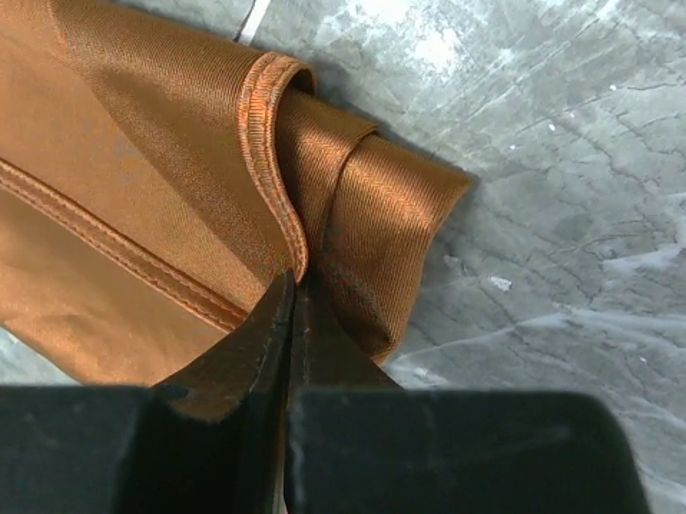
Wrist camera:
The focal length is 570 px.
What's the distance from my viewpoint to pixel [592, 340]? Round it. 5 inches
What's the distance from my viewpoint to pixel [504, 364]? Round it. 5 inches
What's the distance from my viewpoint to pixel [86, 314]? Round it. 8 inches
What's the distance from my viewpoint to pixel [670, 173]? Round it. 4 inches
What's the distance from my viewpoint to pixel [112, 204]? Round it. 7 inches
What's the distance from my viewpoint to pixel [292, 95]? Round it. 5 inches
